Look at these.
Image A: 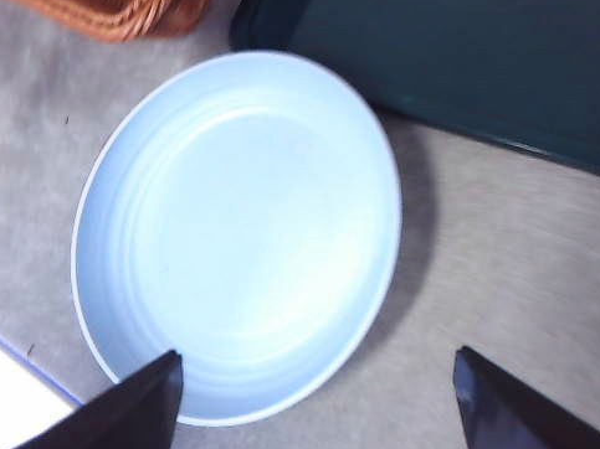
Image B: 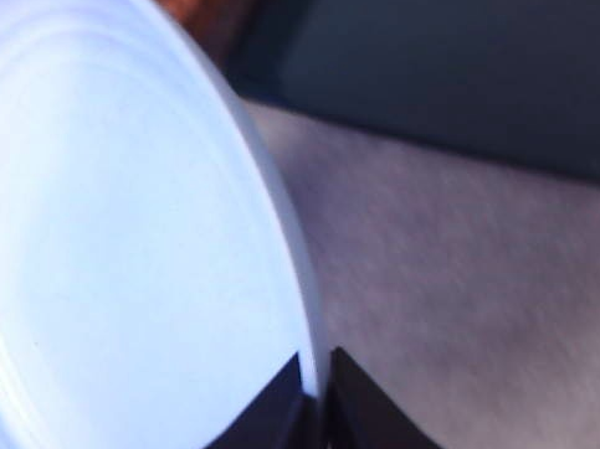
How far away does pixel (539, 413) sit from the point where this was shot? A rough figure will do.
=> 253 mm
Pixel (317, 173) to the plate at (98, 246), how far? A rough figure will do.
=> 173 mm
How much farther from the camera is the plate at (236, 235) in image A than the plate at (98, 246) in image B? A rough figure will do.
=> 138 mm
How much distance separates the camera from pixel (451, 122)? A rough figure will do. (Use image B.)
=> 307 mm
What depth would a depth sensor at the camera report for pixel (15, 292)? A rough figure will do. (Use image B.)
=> 212 mm
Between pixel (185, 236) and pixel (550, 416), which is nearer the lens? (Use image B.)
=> pixel (185, 236)
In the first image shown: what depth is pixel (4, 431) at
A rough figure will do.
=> 355 mm
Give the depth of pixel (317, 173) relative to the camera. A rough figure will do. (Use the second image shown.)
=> 332 mm
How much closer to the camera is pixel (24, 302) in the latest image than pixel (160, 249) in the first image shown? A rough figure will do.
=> 125 mm
